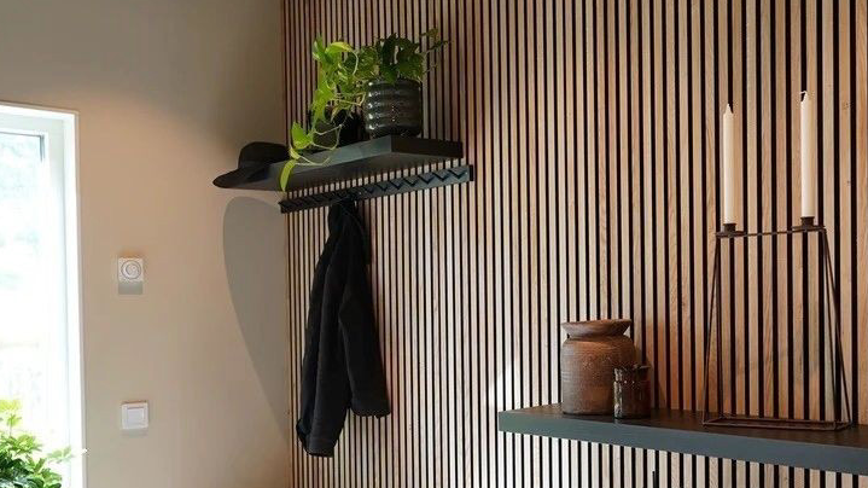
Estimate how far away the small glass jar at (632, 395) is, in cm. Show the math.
Edge pixels: (632, 366), (632, 420)
Real size ≈ 12.4 cm
Apparent size = 420 - 366 = 54 px
Focal length ≈ 1010 px
Distance = focal length * real size / apparent size = 1010 * 12.4 / 54 = 231.9 cm
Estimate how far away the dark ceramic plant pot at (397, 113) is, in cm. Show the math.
Edge pixels: (362, 110), (424, 110)
Real size ≈ 18.8 cm
Apparent size = 424 - 362 = 62 px
Distance = focal length * real size / apparent size = 1010 * 18.8 / 62 = 306.3 cm
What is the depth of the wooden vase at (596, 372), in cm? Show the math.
Edge pixels: (599, 319), (599, 416)
Real size ≈ 23.1 cm
Apparent size = 416 - 319 = 97 px
Distance = focal length * real size / apparent size = 1010 * 23.1 / 97 = 240.5 cm
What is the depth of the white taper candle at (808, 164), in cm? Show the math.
Edge pixels: (808, 90), (807, 221)
Real size ≈ 25.8 cm
Apparent size = sqrt((808 - 807)^2 + (221 - 90)^2) = 131 px
Distance = focal length * real size / apparent size = 1010 * 25.8 / 131 = 198.9 cm
